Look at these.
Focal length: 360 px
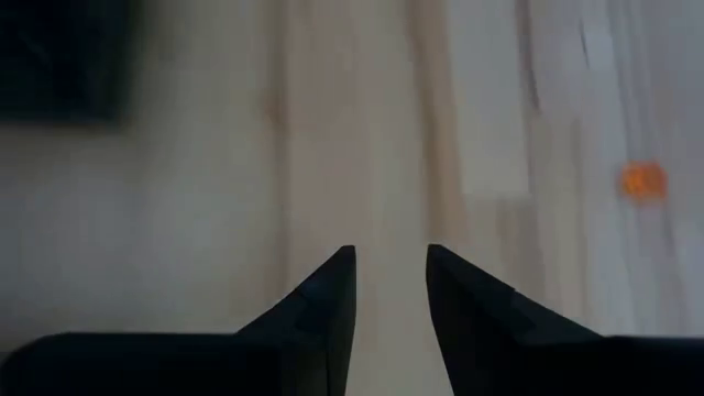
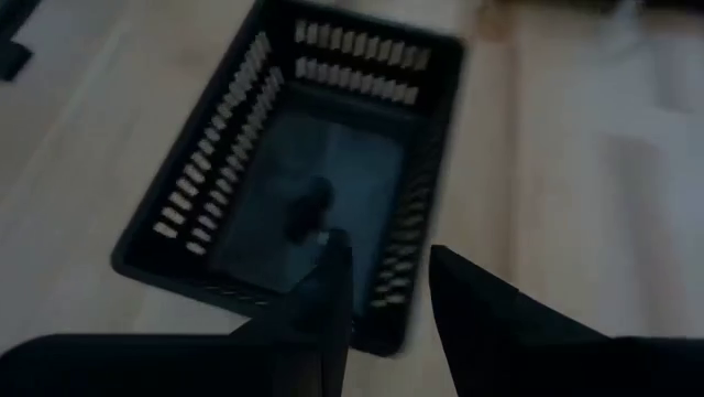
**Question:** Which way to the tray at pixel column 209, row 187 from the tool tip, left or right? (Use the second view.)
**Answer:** left

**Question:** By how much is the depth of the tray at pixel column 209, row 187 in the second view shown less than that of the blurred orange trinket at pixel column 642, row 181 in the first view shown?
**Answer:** 4.9 cm

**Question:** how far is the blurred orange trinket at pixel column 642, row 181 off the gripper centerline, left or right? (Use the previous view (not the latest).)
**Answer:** 16.8 cm right

